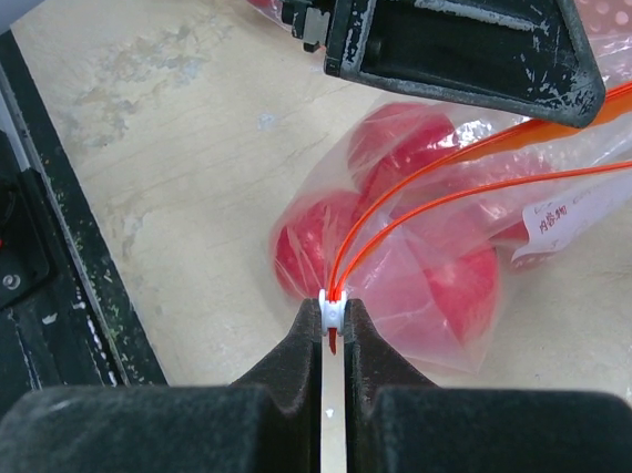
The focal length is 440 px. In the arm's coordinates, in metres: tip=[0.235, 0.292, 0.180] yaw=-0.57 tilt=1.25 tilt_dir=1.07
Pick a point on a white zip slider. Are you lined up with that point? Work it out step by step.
White zip slider: pixel (334, 311)
Spot straight below the gripper: (388, 365)
Offset right in the image: about 0.004 m
Offset up in the image: about -0.007 m (as if seen from straight overhead; perspective puts the point's pixel above the landing spot)
Image right, in the arm's axes = (cos(yaw), sin(yaw)) = (cos(-0.57), sin(-0.57)) = (0.842, -0.540)
Image up, in the arm's axes = (-sin(yaw), cos(yaw)) = (0.540, 0.842)
Move = offset right * image right + offset up * image up = 0.004 * (0.842, -0.540) + (-0.007) * (0.540, 0.842) = (0.000, -0.008) m
Target = tip + move = (0.235, 0.292) + (0.000, -0.008) = (0.235, 0.284) m
Length of the move = sqrt(0.000^2 + (-0.008)^2) = 0.008 m
Lined up (within 0.02 m)? 0.008 < 0.02, so yes
